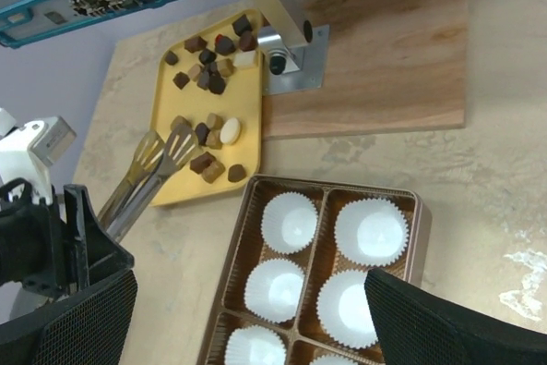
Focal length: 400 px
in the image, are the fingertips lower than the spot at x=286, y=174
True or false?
True.
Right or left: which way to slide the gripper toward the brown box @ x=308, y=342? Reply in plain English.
Right, I think.
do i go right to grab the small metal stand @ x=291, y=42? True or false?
True.
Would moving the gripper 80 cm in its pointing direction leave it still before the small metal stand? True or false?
False.
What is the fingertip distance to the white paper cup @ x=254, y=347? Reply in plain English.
approx 33.5 cm
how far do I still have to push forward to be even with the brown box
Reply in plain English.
9.6 cm ahead.
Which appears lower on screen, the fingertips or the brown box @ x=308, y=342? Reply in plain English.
In the photo, the brown box @ x=308, y=342 appears lower than the fingertips.
